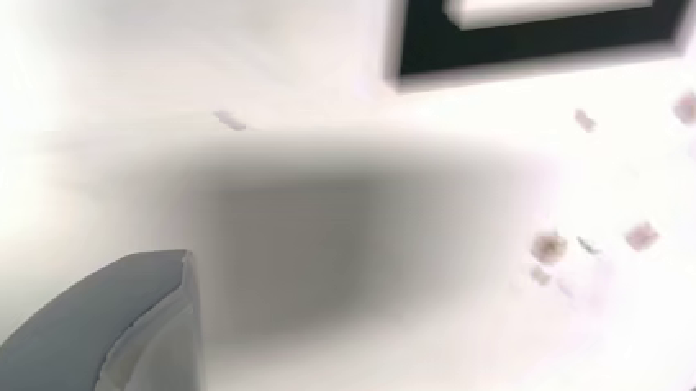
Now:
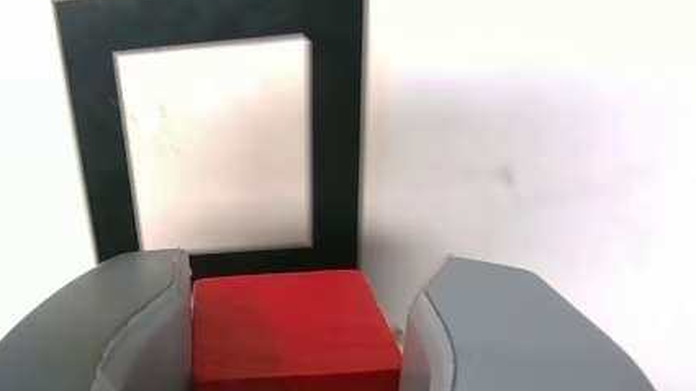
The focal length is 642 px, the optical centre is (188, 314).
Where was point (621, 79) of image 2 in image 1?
out of view
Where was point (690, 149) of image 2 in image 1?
out of view
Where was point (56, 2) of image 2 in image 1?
out of view
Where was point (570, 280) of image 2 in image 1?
out of view
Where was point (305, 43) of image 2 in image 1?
out of view
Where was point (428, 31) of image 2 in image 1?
out of view
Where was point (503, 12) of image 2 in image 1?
out of view
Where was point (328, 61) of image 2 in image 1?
out of view
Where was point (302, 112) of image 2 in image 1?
out of view
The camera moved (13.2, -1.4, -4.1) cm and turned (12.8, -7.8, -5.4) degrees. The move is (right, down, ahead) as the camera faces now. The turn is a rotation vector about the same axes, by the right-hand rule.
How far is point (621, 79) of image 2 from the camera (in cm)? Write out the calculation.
Same point in image 1: out of view, so can't triangulate
Depth by eye ≈ 19.9 cm
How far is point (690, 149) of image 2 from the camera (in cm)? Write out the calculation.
Same point in image 1: out of view, so can't triangulate
Depth by eye ≈ 20.7 cm
